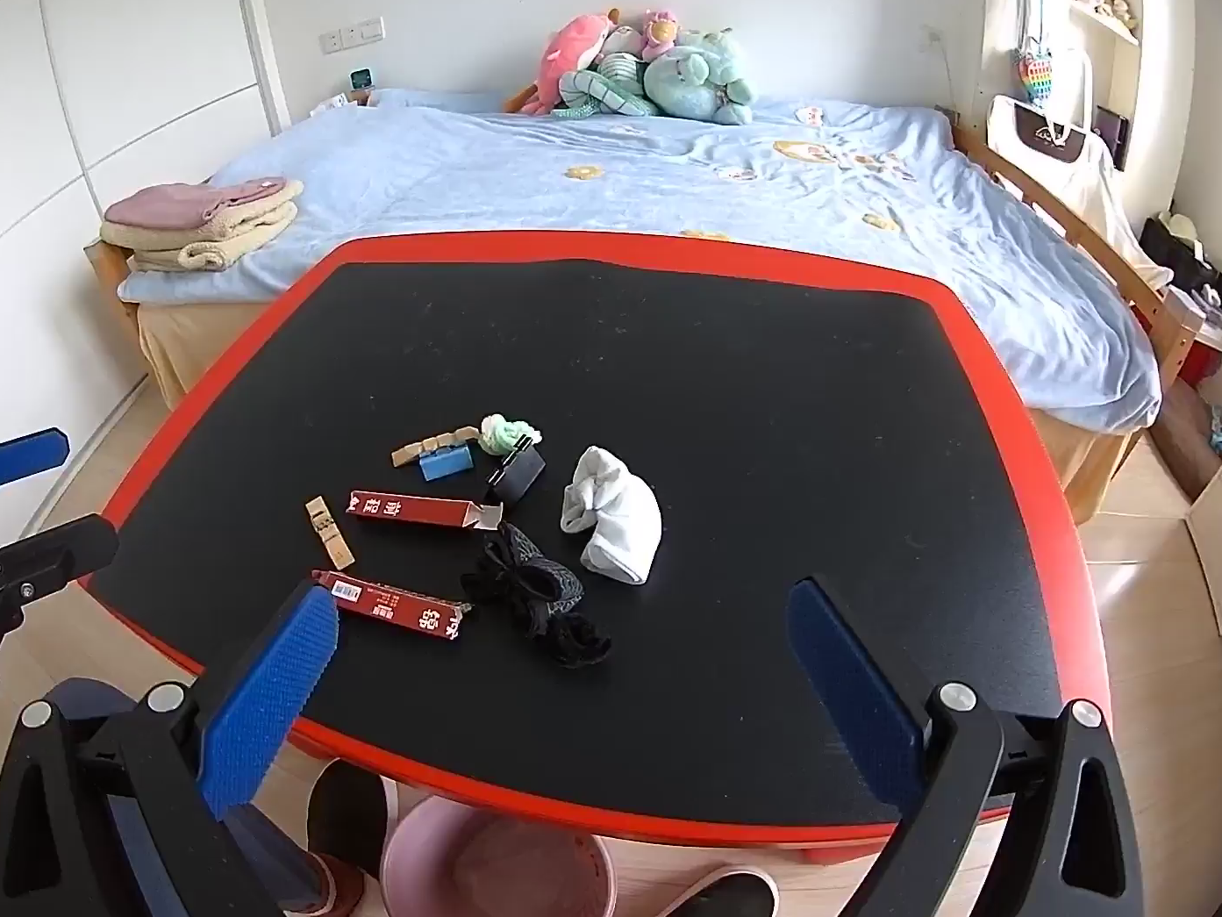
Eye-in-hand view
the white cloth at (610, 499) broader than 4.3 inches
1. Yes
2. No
2
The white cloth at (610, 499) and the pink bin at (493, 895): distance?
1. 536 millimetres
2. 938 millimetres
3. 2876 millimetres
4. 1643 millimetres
1
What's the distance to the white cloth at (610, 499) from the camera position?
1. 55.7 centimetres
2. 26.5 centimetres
2
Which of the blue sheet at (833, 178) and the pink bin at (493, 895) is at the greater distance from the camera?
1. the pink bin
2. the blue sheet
2
